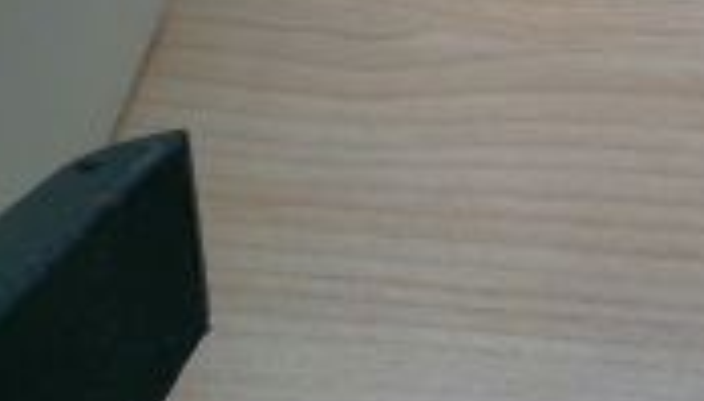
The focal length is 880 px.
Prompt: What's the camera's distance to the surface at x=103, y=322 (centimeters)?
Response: 7.9

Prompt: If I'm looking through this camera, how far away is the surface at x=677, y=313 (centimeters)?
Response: 16.9

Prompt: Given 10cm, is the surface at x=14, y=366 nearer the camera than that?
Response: yes

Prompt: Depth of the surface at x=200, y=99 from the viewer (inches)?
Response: 8.2

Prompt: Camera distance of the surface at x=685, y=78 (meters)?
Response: 0.198

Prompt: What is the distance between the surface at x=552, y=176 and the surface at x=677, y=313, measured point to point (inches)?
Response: 1.6

